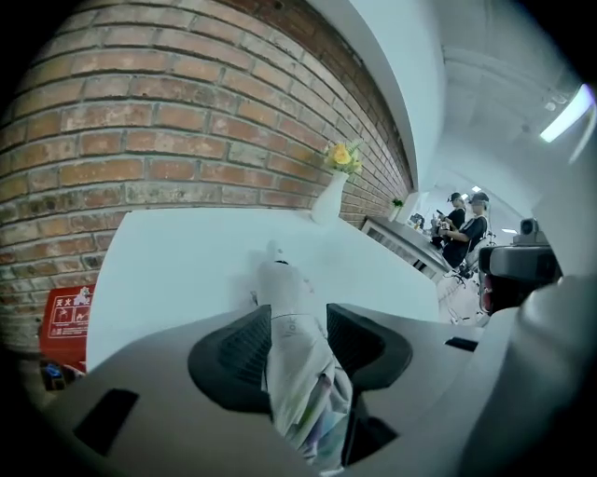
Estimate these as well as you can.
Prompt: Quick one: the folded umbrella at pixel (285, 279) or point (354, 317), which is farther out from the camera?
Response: the folded umbrella at pixel (285, 279)

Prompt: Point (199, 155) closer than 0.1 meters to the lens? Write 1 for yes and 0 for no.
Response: 0

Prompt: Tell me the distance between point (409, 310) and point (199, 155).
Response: 0.609 meters

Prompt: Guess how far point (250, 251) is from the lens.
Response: 0.266 meters

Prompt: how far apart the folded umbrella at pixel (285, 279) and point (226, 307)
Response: 0.089 meters

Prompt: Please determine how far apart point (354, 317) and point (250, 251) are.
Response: 0.233 meters

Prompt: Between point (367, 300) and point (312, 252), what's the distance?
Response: 0.163 meters

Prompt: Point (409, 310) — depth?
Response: 0.259 meters

